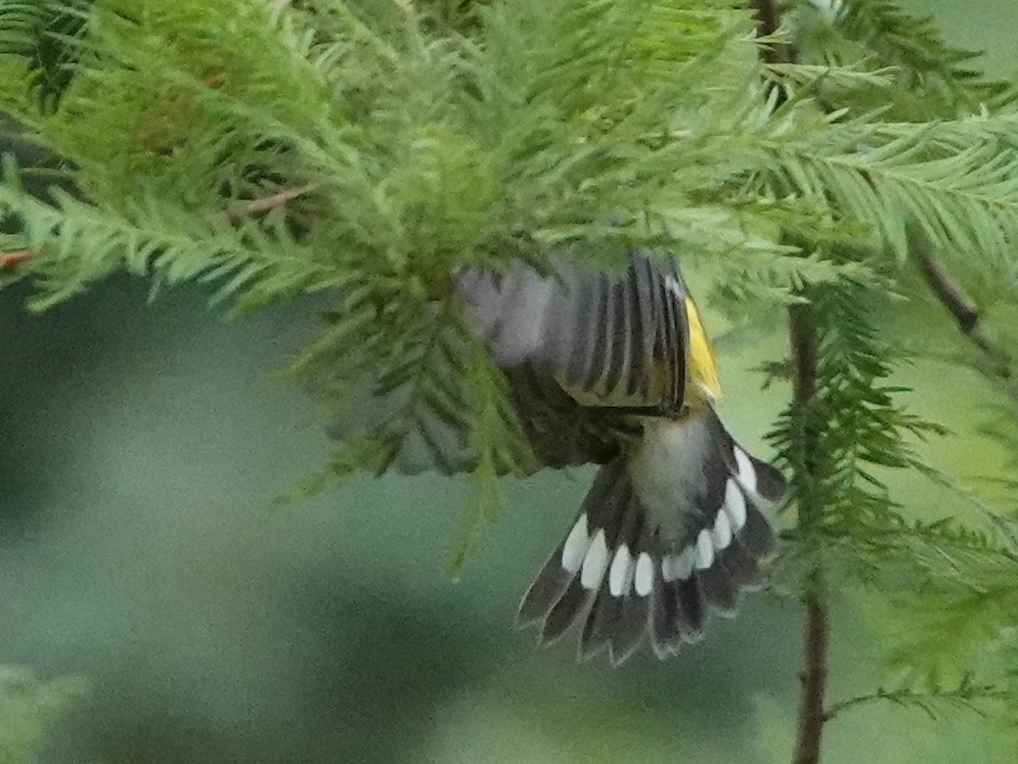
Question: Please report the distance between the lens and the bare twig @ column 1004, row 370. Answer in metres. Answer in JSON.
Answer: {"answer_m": 0.300}

